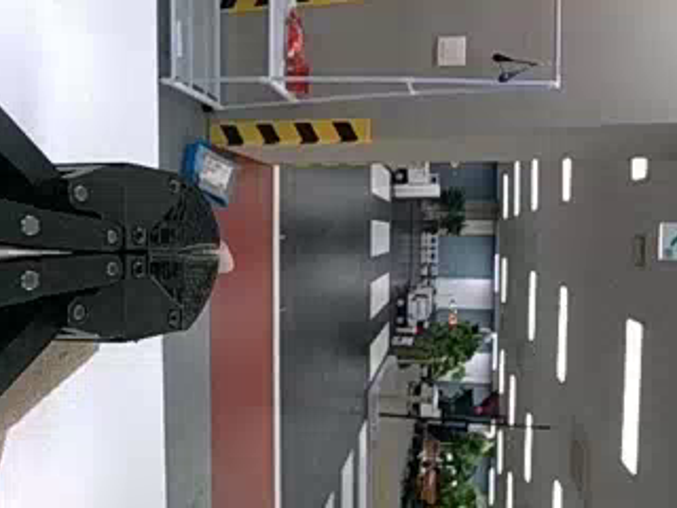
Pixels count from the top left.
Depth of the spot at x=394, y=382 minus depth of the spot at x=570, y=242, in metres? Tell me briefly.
I'd say 2.59 meters.
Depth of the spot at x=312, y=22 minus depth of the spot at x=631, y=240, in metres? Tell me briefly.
I'd say -1.59 meters.
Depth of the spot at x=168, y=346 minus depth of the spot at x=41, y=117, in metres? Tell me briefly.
I'd say 1.55 meters.
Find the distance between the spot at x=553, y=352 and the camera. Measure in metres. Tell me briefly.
Estimated at 6.41 meters.
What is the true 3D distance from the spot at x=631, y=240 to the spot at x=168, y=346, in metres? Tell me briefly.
roughly 3.66 meters
